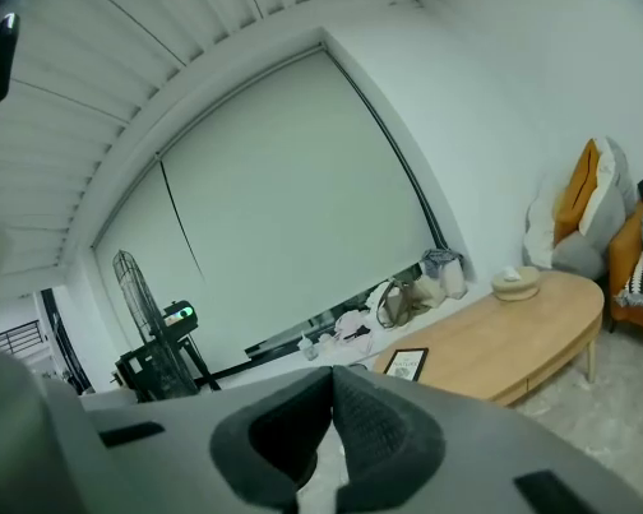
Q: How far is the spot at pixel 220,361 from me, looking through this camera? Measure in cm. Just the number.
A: 146.5
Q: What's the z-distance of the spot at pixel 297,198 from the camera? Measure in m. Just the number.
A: 1.289
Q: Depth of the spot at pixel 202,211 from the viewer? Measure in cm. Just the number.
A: 137.1
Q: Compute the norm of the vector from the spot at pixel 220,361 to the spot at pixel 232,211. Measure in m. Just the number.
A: 1.285
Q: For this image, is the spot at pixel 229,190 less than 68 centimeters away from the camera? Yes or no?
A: no
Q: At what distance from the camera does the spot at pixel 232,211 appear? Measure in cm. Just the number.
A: 133.9
